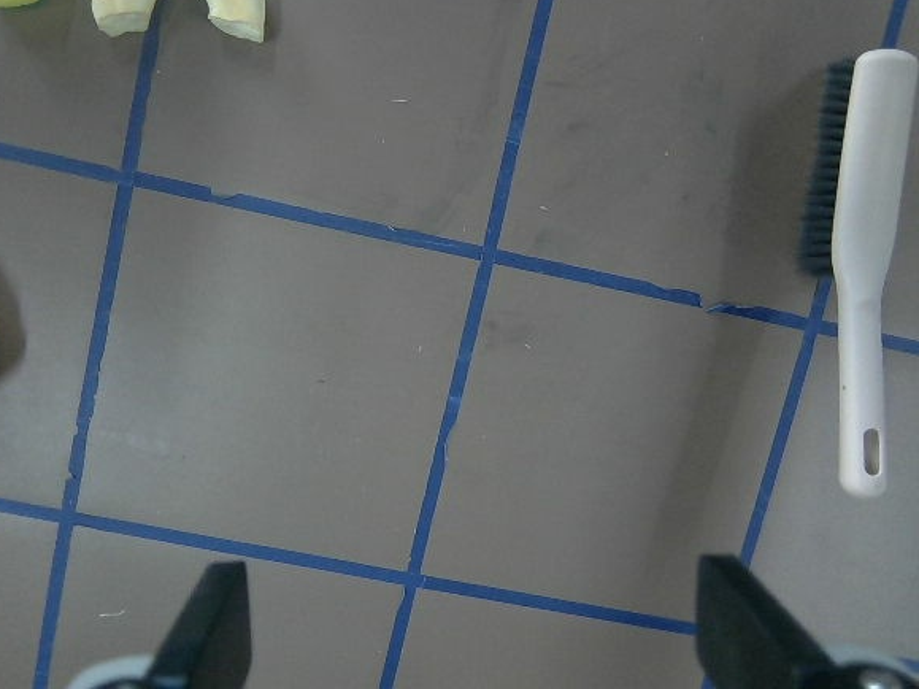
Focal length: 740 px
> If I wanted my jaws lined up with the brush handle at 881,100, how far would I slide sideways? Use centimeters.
27.0 right
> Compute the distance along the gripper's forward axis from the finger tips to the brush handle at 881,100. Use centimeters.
30.7
